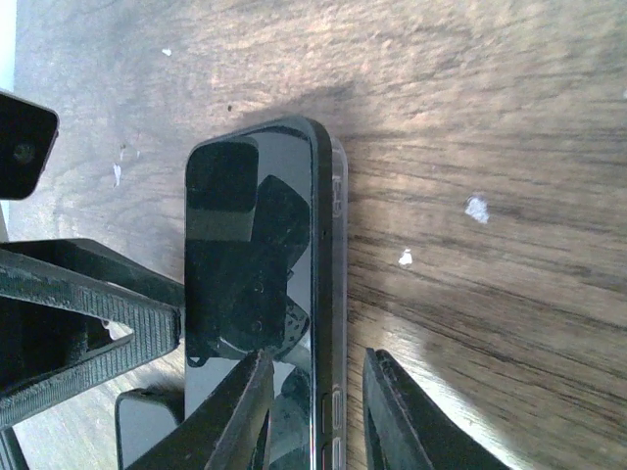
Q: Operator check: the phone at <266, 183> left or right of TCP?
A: Relative to the end effector, the phone at <266, 183> falls on the left.
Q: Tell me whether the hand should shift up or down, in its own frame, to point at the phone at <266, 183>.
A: In the gripper frame, pointing straight at the phone at <266, 183> requires the gripper to move up.
